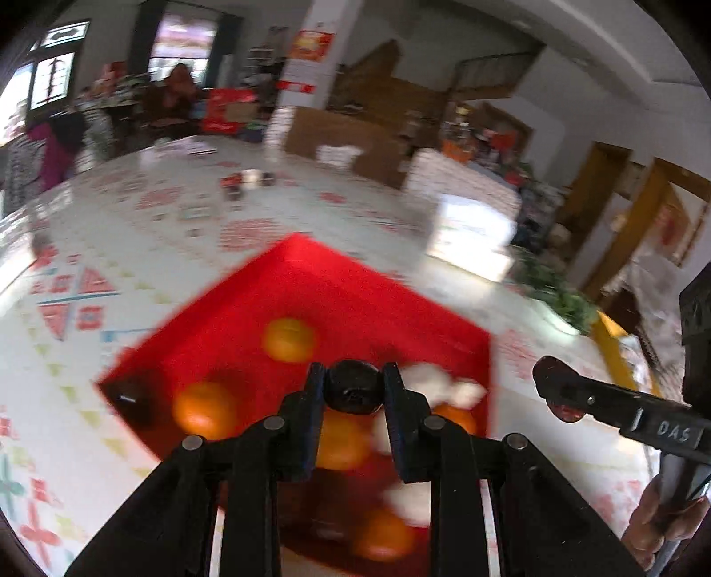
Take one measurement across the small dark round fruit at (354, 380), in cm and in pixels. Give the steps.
True size ≈ 2.4 cm
Edges: (352, 414), (356, 360)
Size in pixels = sqrt((356 - 352)^2 + (414 - 360)^2) = 54 px
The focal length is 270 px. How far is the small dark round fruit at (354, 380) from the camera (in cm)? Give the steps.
Depth = focal length * true size / size in pixels = 270 * 2.4 / 54 = 12.0 cm
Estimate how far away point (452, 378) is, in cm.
23.0
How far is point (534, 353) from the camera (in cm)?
30.6
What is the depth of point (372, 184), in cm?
60.8
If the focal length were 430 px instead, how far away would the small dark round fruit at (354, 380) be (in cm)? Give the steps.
Depth = focal length * true size / size in pixels = 430 * 2.4 / 54 = 19.1 cm
